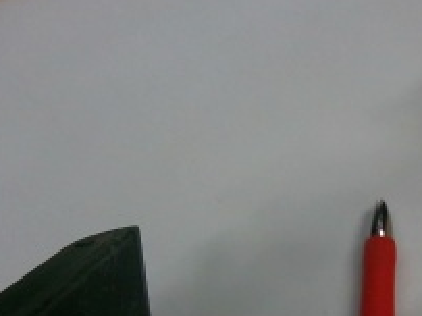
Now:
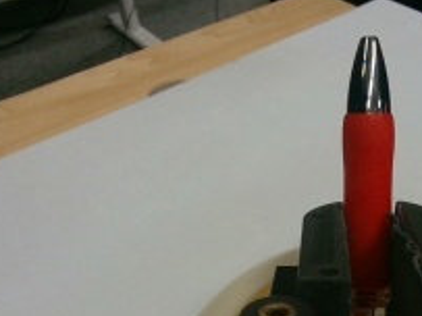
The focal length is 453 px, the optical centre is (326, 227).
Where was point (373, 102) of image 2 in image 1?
moved
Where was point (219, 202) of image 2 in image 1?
out of view
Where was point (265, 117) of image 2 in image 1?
out of view
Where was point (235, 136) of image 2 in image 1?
out of view
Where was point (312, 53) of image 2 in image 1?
out of view
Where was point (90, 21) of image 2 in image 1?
out of view
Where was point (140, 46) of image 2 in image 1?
out of view
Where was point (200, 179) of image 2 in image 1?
out of view
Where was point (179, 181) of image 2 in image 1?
out of view
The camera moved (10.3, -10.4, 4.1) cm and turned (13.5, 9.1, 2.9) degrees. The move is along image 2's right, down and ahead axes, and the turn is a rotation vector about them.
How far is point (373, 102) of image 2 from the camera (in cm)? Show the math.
Match in image 1: it moved, so can't triangulate
Estimated depth: about 9.5 cm
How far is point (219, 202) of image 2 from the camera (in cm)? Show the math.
Match in image 1: out of view, so can't triangulate
Estimated depth: about 26.6 cm
